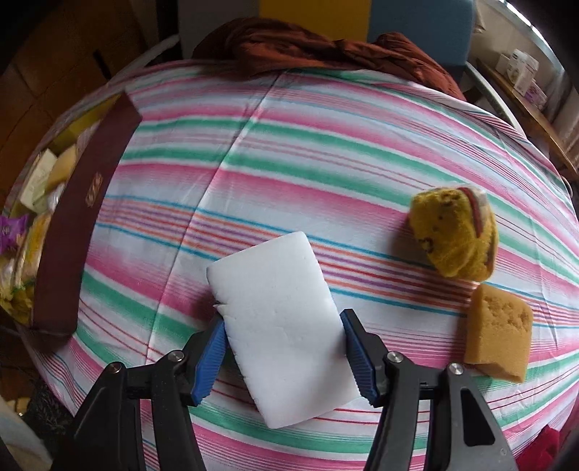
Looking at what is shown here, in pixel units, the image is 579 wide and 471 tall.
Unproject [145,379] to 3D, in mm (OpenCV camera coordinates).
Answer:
(-52, 48, 62)

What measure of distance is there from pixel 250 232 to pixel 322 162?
0.081 meters

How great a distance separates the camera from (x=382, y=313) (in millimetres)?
125

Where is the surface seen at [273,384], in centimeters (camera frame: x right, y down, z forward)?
(-0.5, 6.3, 9.4)

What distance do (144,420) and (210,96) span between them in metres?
0.323

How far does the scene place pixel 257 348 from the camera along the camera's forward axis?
0.098 meters

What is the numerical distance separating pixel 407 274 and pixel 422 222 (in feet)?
0.120

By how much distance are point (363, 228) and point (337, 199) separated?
0.089ft

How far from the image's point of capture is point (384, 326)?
122 millimetres

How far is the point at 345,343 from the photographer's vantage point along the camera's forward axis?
0.100m

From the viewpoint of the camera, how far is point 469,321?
0.110 meters

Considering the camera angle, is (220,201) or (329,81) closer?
(220,201)

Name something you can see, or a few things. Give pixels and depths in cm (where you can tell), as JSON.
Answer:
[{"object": "white foam block", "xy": [271, 290], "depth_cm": 10.5}, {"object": "yellow plush toy", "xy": [456, 232], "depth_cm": 10.1}, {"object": "dark red wall", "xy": [72, 217]}, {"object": "tan sponge", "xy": [498, 333]}]

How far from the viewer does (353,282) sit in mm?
133

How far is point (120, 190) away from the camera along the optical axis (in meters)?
0.167

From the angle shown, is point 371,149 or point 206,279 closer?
point 206,279

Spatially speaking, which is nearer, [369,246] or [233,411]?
[233,411]

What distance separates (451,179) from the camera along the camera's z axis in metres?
0.159
